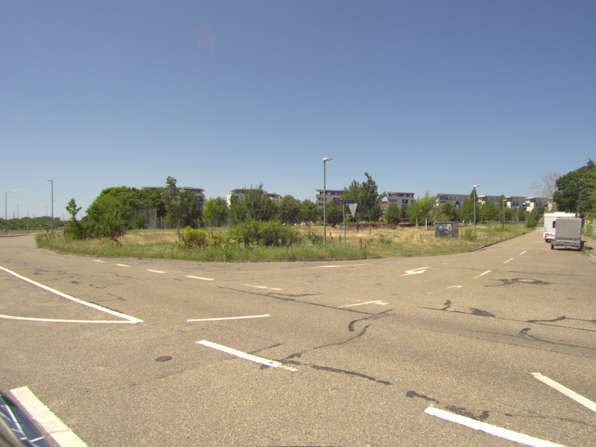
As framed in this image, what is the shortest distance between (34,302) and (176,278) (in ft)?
16.3

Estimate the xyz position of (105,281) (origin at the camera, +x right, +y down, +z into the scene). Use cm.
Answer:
(-630, 183, 1224)

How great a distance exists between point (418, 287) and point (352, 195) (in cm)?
4377

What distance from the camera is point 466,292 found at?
9.07 meters

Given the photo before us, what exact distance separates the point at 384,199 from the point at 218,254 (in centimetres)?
2413

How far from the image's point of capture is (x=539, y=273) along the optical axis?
503 inches

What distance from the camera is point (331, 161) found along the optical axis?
20.1 metres

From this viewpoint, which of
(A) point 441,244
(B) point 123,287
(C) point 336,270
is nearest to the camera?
(B) point 123,287

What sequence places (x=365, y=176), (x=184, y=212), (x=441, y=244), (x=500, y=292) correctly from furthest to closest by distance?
(x=365, y=176) → (x=184, y=212) → (x=441, y=244) → (x=500, y=292)

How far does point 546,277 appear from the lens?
11910mm

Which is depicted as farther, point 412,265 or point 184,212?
point 184,212

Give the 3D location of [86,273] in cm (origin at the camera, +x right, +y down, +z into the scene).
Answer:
(-818, 187, 1445)

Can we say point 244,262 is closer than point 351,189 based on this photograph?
Yes

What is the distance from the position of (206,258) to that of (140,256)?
4557 millimetres

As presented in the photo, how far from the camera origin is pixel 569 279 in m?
11.3

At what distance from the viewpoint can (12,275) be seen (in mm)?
13389

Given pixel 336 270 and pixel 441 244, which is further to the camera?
pixel 441 244

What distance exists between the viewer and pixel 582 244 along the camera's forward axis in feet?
74.8

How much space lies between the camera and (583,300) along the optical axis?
809 centimetres

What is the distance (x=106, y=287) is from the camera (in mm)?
10836

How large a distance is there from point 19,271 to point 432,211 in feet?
194

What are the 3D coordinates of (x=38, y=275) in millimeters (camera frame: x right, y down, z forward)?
(-9444, 1827, 13656)

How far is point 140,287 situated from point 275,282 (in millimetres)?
3948
